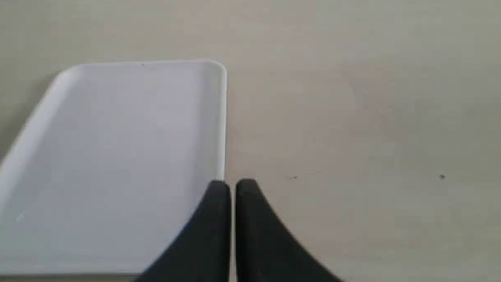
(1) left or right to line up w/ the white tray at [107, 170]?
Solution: Left
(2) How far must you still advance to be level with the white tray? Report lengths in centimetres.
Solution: 23.5 cm
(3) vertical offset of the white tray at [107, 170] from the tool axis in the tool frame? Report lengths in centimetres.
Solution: Down: 12.4 cm
